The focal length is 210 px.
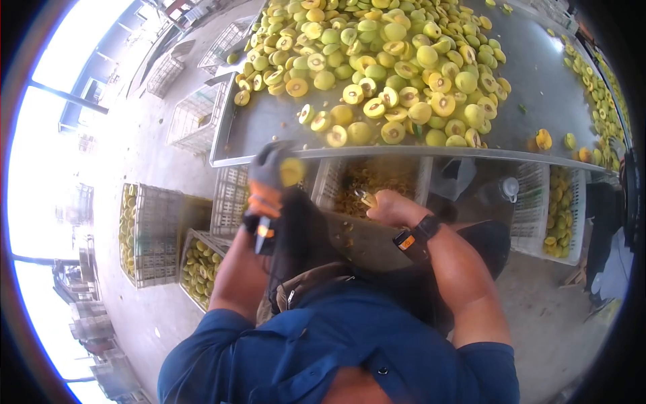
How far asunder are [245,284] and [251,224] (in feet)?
0.386

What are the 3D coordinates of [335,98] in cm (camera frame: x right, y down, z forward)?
(3.6, -31.6, 59.6)

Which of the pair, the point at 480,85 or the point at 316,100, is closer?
the point at 480,85

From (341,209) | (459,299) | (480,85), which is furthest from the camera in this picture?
(341,209)

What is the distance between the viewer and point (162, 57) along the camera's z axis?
2820 mm

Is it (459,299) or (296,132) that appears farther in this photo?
(296,132)

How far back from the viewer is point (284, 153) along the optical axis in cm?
37.0

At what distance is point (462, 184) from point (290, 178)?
2.437 ft

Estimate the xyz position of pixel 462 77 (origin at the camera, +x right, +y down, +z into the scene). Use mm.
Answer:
(354, -315, 372)

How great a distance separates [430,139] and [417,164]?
45.2cm

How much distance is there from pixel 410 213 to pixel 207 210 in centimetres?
107.2

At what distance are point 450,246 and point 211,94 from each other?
4.788ft

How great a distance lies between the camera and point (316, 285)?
464 mm

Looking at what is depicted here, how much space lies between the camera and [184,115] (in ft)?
3.890

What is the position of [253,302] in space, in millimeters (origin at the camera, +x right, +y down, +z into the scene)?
(-139, 203, 360)

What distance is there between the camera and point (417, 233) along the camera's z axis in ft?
1.194

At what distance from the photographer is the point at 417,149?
1.434ft

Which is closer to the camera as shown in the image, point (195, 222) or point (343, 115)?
point (343, 115)

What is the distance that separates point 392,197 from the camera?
43.6 centimetres

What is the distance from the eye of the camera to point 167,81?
1677 mm

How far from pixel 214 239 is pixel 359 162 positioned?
2.388ft

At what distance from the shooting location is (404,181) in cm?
82.9

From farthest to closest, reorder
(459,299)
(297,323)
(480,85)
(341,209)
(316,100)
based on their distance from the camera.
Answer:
(341,209) → (316,100) → (480,85) → (459,299) → (297,323)
